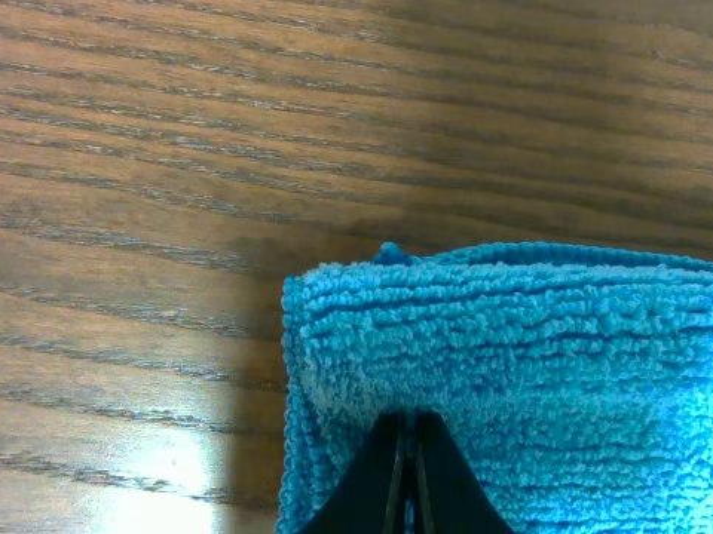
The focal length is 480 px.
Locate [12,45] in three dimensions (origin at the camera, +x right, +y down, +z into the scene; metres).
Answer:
(-0.065, -0.042, 0.098)

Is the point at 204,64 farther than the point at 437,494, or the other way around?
the point at 204,64

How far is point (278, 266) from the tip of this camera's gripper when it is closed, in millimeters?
42

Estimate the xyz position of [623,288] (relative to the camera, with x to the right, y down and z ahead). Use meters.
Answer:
(0.049, 0.004, 0.083)

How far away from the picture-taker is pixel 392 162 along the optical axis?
100 millimetres

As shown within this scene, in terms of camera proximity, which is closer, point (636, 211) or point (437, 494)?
point (437, 494)

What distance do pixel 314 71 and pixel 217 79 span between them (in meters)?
0.019

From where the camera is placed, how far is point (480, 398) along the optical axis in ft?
0.283

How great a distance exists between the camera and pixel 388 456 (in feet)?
0.241

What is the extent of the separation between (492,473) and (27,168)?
0.348 ft

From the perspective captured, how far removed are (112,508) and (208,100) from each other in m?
0.082

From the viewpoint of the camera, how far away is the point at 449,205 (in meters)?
0.100

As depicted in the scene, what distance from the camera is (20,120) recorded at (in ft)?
0.323

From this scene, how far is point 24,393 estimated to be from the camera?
9.9 centimetres

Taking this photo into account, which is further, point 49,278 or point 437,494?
point 49,278

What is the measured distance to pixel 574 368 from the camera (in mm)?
84

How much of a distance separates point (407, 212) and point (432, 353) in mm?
31

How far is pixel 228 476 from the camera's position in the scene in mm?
99

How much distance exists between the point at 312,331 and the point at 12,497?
0.067 metres

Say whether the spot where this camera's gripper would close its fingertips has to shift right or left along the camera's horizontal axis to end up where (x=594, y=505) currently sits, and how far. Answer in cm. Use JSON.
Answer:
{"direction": "right", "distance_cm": 3.7}

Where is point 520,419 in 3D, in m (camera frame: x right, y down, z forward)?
(0.031, 0.028, 0.087)

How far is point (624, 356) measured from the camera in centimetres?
8.4

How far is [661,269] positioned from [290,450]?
79 mm

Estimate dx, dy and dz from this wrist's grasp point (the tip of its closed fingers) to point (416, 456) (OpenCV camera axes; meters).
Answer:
(0.001, -0.001, -0.013)
